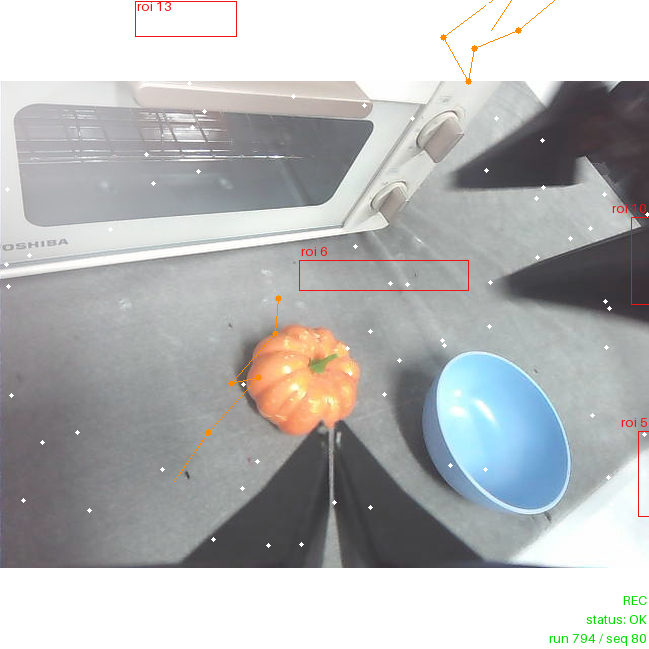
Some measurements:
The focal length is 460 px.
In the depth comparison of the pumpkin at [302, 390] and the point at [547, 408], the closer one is the pumpkin at [302, 390].
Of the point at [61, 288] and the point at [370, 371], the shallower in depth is the point at [61, 288].
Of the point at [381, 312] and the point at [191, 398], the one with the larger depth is the point at [381, 312].
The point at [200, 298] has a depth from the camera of 14.8 inches.
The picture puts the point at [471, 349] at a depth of 19.3 inches.
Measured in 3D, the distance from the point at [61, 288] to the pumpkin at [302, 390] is 7.3 inches.
